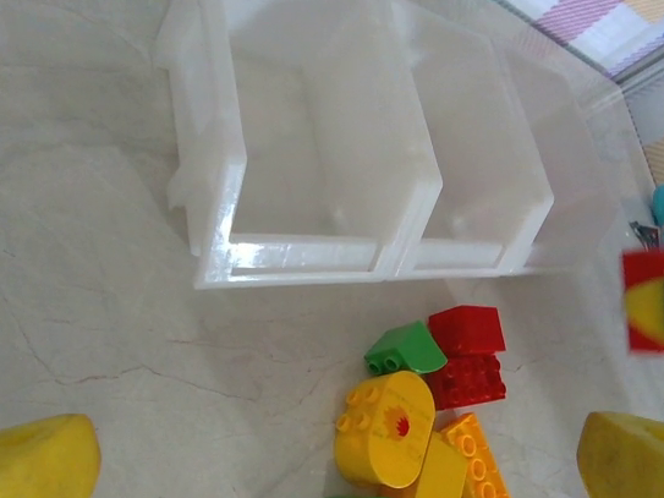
For a two-finger grasp, how wide is the yellow lego at [384, 427]?
1: 0.5 centimetres 2: 2.4 centimetres 3: 1.1 centimetres 4: 5.1 centimetres
4
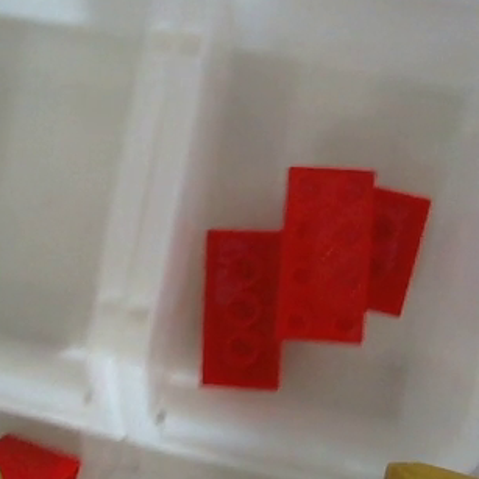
For a two-finger grasp, how wide is the red lego at [329, 200]?
1: 1.6 centimetres 2: 3.3 centimetres
2
